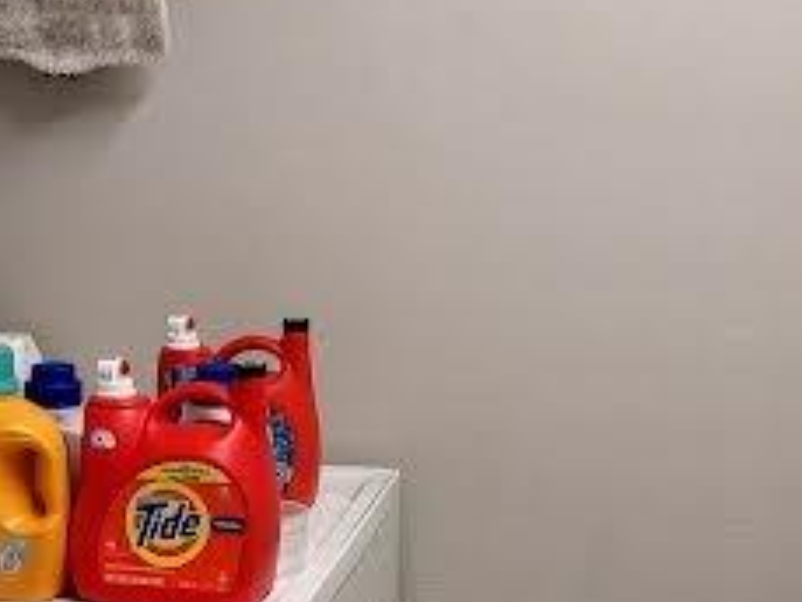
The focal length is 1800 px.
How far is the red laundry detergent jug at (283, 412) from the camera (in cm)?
221.3
